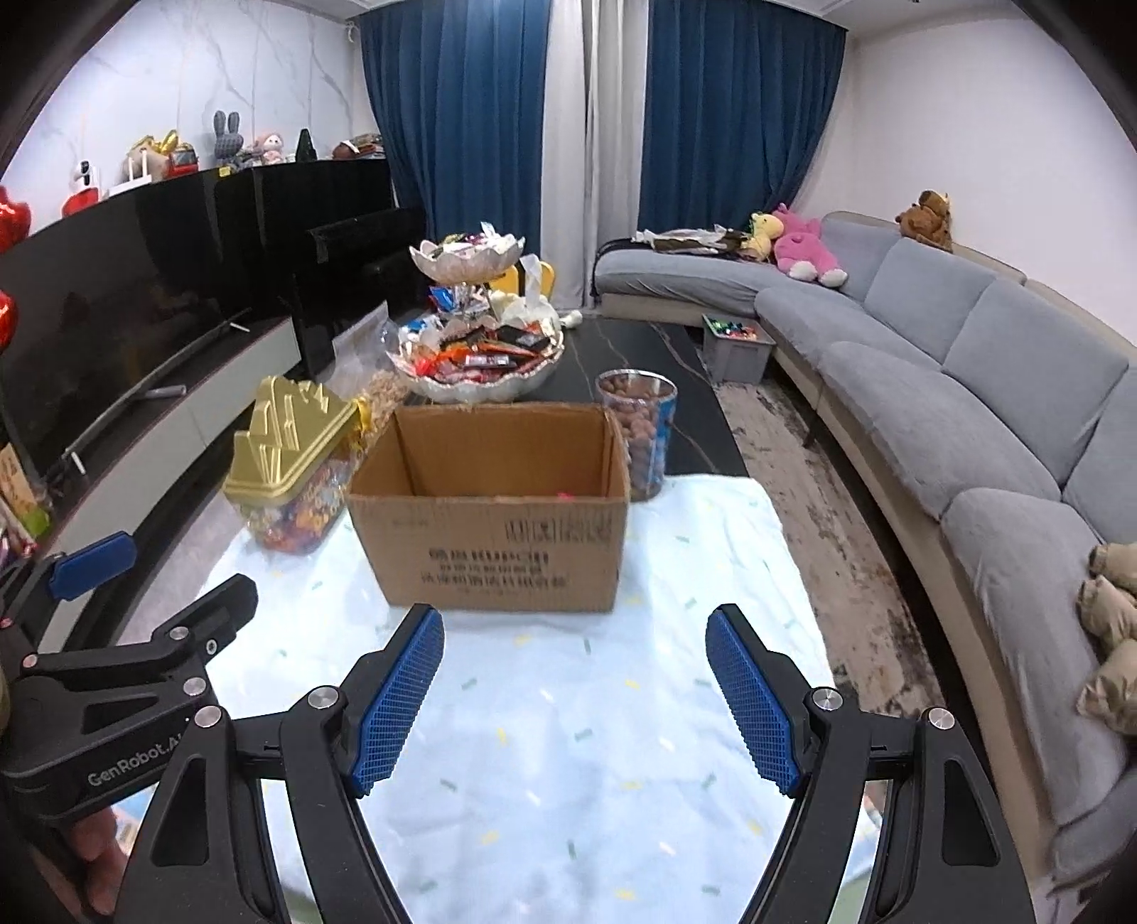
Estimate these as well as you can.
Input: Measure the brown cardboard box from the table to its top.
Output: 14.8 centimeters
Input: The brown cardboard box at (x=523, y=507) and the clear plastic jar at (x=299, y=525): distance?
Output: 31.5 centimeters
